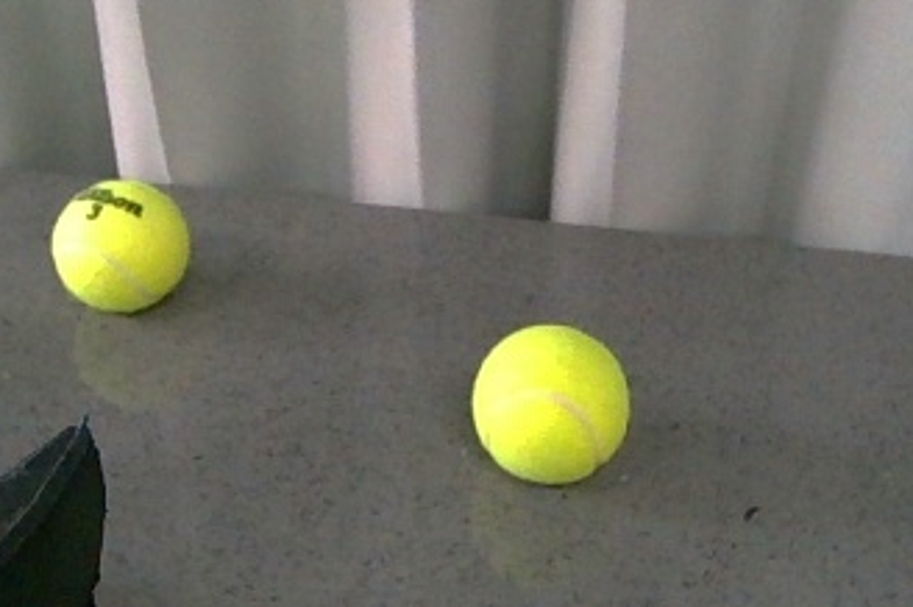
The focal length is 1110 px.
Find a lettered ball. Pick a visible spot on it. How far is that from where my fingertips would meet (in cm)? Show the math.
Where the fingertips would meet: pixel (544, 465), depth ≈ 10.0 cm
Lettered ball: pixel (118, 243), depth ≈ 55.3 cm
Ahead = object depth - fingertip depth = 55.3 - 10.0 = 45.3 cm
Right of the fingertips ≈ -17.7 cm
Down from the fingertips ≈ -0.9 cm
Distance = √(ahead² + right² + down²) = √(45.3² + (-17.7)² + (-0.9)²) = 48.6 cm
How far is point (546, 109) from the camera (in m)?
0.673
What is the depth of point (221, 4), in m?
0.657
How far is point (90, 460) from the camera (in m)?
0.097
